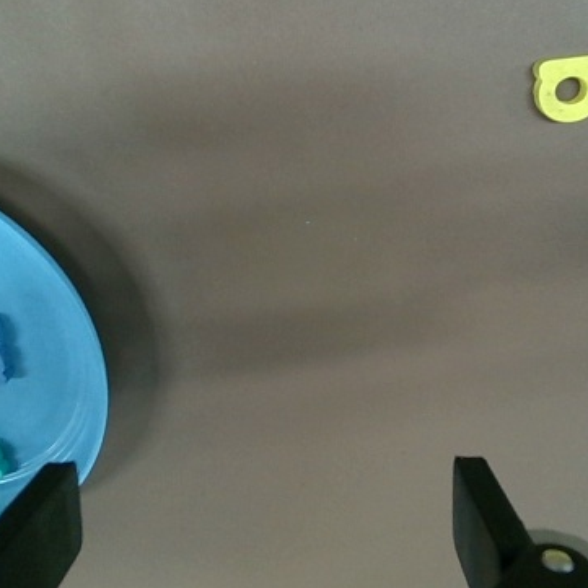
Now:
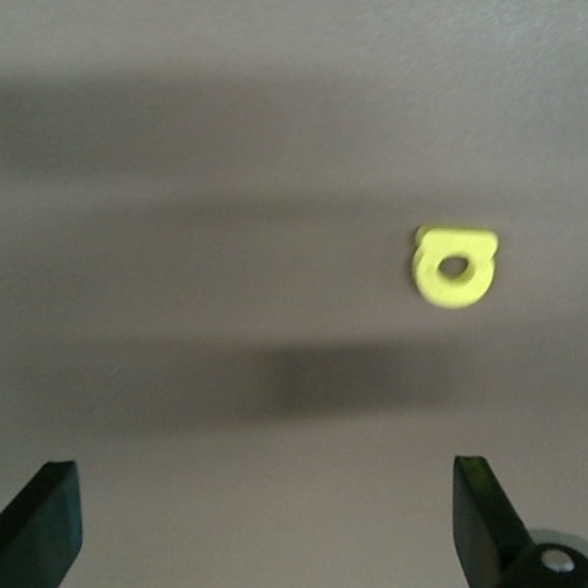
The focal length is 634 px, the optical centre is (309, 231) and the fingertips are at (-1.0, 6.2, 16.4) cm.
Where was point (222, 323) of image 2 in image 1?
[385, 166]
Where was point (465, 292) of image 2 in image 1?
[581, 107]
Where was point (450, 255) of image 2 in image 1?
[564, 79]
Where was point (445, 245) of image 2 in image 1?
[559, 70]
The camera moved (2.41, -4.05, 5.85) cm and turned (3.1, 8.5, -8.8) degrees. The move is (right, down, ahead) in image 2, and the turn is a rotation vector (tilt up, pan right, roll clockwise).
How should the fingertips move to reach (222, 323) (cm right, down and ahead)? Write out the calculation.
In image 1: (385, 166)
Lens distortion: small
With the camera's turn undone = (385, 166) rotated by (-3.1, -8.5, 8.8) degrees = (297, 206)
Parallax in y = 206 - 323 = -117 px
Pixels from centre = 206 - 231 = -25 px
Depth = (focal length * move down - pixels from centre * move ahead) / parallax = (634 * (-4.05) - (-25) * 5.85) / (-117) = (-2567.7 - (-146.25)) / (-117) = -2421.45 / (-117) = 20.7 cm
Right of the camera = (x - centre x) * depth / focal length = (222 - 309) * 20.7 / 634 = -2.8 cm
Down from the camera = (y - centre y) * depth / focal length = (323 - 231) * 20.7 / 634 = 3.0 cm
Offset = (right, down, depth) - fingertips = (-2.8, 3.0, 20.7) - (-1.0, 6.2, 16.4) = (-1.8, -3.2, 4.3) cm
Between the fingers? no
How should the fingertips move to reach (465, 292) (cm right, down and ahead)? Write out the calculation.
In image 1: (581, 107)
Lens distortion: small
With the camera's turn undone = (581, 107) rotated by (-3.1, -8.5, 8.8) degrees = (486, 181)
Parallax in y = 181 - 292 = -111 px
Pixels from centre = 181 - 231 = -50 px
Depth = (focal length * move down - pixels from centre * move ahead) / parallax = (634 * (-4.05) - (-50) * 5.85) / (-111) = (-2567.7 - (-292.5)) / (-111) = -2275.2 / (-111) = 20.5 cm
Right of the camera = (x - centre x) * depth / focal length = (465 - 309) * 20.5 / 634 = 5.0 cm
Down from the camera = (y - centre y) * depth / focal length = (292 - 231) * 20.5 / 634 = 2.0 cm
Offset = (right, down, depth) - fingertips = (5.0, 2.0, 20.5) - (-1.0, 6.2, 16.4) = (6.0, -4.2, 4.1) cm
Between the fingers? no
